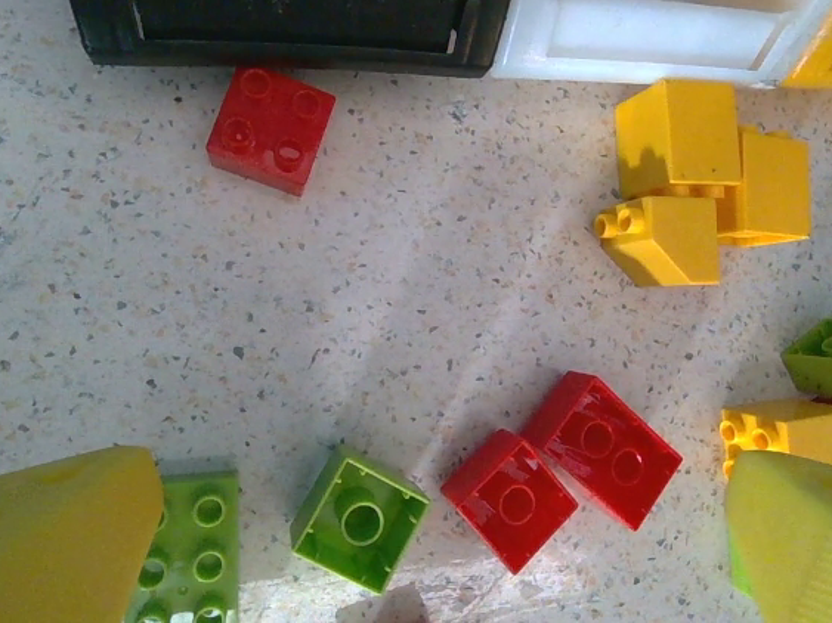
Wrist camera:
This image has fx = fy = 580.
Q1. Of the left or right border of the picture, which does the white bin at (x=655, y=33) sit nearer to?
A1. right

Q2. Which direction of camera yaw, right or left, would take the white bin at (x=655, y=33) farther from the middle of the image?
A2. left

